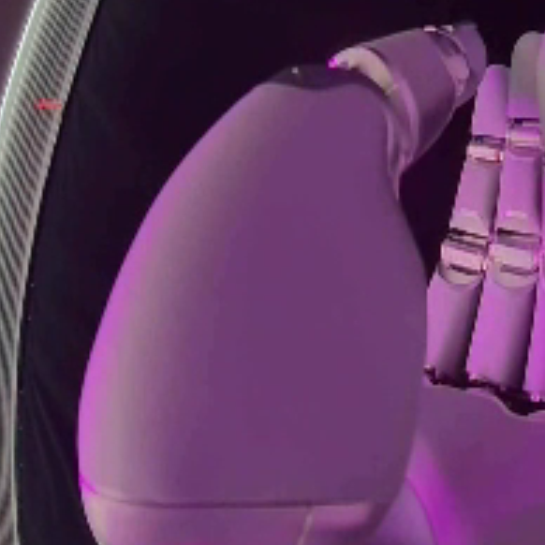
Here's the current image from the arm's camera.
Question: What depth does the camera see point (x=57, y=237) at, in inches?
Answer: approx. 60.3 inches

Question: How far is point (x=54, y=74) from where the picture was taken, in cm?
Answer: approx. 155.8 centimeters

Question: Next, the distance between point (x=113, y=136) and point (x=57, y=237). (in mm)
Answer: approx. 486 millimeters

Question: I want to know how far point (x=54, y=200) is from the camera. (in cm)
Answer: approx. 157.7 centimeters

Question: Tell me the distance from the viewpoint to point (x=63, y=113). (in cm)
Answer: approx. 161.4 centimeters

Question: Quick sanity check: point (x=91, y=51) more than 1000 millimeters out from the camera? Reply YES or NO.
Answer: YES

